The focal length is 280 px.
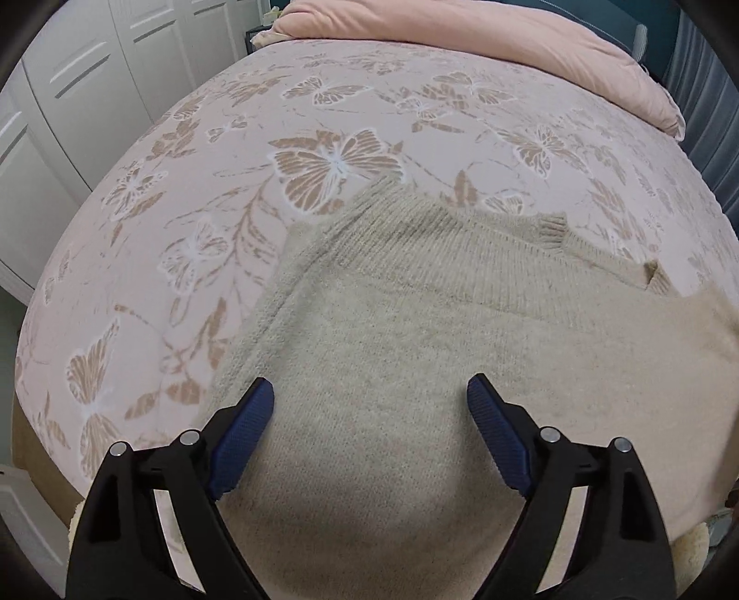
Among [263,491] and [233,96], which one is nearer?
[263,491]

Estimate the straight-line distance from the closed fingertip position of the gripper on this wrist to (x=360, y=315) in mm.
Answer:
31

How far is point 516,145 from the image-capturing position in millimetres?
280

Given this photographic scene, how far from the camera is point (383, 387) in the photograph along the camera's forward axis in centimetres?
12.4

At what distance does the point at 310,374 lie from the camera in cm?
12.6

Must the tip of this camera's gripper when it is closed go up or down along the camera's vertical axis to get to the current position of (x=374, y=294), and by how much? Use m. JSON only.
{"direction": "up", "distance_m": 0.038}

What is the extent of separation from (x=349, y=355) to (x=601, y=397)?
0.481 ft

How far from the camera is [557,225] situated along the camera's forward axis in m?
0.19

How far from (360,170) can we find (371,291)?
0.485 ft

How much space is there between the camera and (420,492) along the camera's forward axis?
99 millimetres

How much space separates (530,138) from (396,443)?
39.1cm

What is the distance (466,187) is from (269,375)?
223 millimetres

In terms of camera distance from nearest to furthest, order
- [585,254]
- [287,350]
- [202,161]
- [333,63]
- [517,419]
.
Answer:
[517,419]
[287,350]
[585,254]
[202,161]
[333,63]

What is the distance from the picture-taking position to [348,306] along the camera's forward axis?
0.15 metres

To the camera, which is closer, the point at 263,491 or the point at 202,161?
the point at 263,491

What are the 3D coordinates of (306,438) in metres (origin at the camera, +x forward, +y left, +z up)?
(0.110, 0.027, -0.060)

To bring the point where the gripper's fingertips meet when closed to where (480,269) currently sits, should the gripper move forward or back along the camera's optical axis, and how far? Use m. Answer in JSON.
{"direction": "forward", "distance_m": 0.029}

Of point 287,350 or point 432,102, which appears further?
point 432,102

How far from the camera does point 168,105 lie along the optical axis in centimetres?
78.8

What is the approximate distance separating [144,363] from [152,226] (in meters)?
0.14

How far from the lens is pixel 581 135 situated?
0.33 metres

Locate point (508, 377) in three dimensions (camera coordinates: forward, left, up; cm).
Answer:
(12.4, -6.8, -3.8)

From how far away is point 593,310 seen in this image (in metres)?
0.15

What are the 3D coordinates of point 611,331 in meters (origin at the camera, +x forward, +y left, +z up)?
(0.140, -0.165, -0.021)

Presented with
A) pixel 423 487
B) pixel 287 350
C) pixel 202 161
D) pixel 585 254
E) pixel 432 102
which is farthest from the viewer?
pixel 432 102

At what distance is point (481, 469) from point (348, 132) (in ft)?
1.05

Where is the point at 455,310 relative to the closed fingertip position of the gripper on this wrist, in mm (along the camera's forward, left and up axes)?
(13, -45, 30)
